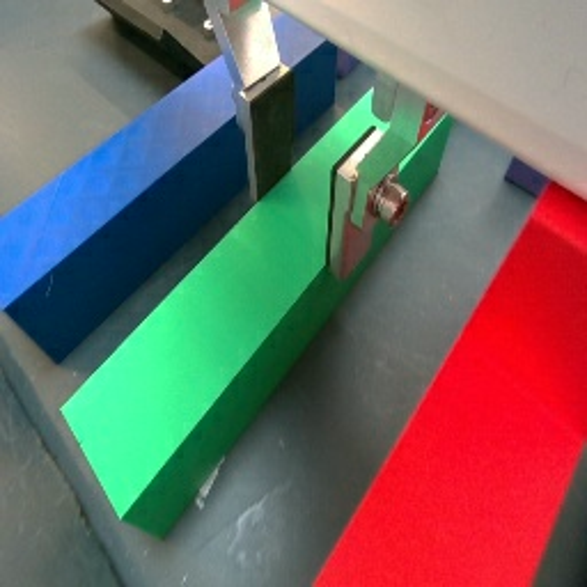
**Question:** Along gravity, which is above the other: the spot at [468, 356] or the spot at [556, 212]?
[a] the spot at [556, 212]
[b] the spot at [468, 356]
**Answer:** a

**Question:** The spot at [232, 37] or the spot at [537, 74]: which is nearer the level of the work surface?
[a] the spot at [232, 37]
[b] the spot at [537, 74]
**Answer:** a

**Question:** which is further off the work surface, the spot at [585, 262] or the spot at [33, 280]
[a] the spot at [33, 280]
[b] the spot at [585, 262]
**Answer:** b

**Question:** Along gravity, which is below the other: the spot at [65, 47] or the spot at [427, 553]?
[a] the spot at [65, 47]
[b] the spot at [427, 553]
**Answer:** a

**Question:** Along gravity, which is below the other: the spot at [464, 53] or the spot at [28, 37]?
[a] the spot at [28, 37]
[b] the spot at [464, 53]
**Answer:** a

